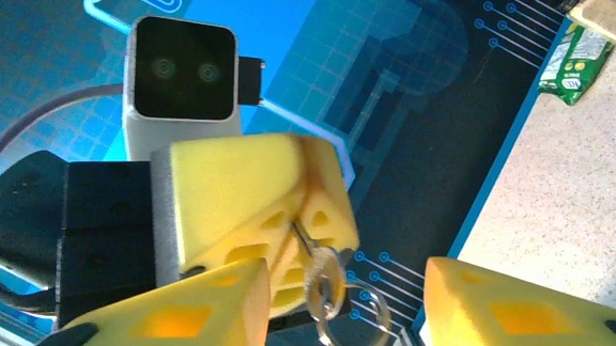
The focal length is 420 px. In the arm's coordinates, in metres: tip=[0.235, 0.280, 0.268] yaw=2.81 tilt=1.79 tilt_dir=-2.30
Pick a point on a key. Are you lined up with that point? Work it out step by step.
Key: pixel (325, 269)
Going straight down, the gripper lands at: (346, 279)
Gap right in the picture ≈ -0.009 m
Gap up in the picture ≈ 0.026 m
Picture right, in the arm's axes = (cos(yaw), sin(yaw)) = (cos(2.81), sin(2.81)) = (-0.946, 0.326)
Picture up, in the arm's axes = (-sin(yaw), cos(yaw)) = (-0.326, -0.946)
Move = gap right * picture right + gap up * picture up = -0.009 * (-0.946, 0.326) + 0.026 * (-0.326, -0.946) = (0.000, -0.028) m
Target = tip + move = (0.235, 0.280) + (0.000, -0.028) = (0.235, 0.252) m
Length of the move = sqrt(0.000^2 + (-0.028)^2) = 0.028 m
Lined up (within 0.02 m)? 0.028 >= 0.02, so no
